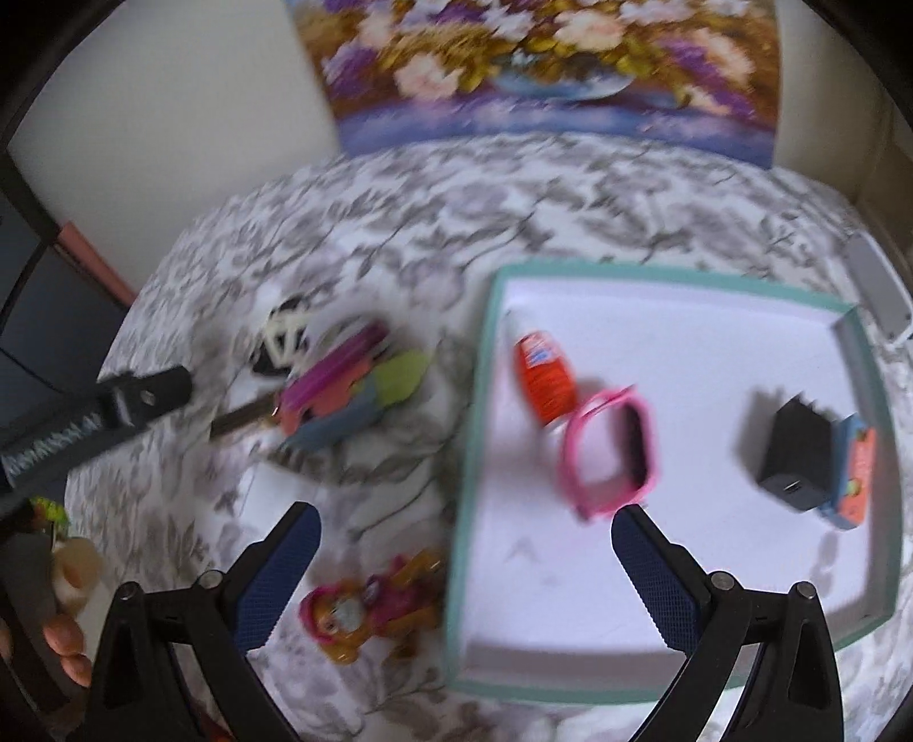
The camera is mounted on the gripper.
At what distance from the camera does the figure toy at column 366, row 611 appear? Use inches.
approximately 5.6 inches

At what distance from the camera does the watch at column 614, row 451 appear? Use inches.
approximately 6.6 inches

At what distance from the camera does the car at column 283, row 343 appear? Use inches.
approximately 8.3 inches

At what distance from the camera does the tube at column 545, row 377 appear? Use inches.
approximately 6.8 inches

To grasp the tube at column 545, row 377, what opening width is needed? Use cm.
approximately 2.7 centimeters

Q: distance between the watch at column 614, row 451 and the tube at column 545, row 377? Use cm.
approximately 5.3 centimeters

